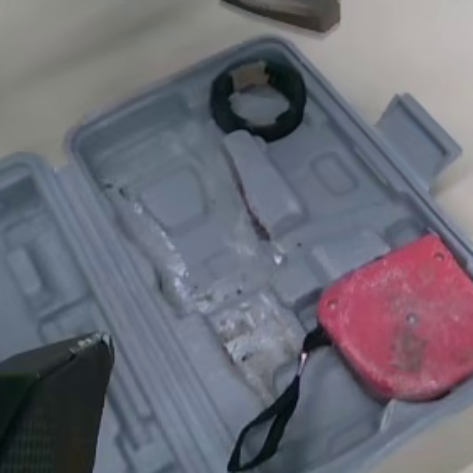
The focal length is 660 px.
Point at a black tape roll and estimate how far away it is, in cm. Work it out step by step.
Position in the image: (253, 74)
Edge pixels: (211, 100), (305, 100)
Span in the image = 305 - 211 = 94 px
Real span ~ 4.5 cm
Distance = focal length * real span / span in the image = 660 * 4.5 / 94 = 31.6 cm
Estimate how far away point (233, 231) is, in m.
0.29
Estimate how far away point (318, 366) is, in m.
0.25
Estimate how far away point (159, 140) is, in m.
0.32
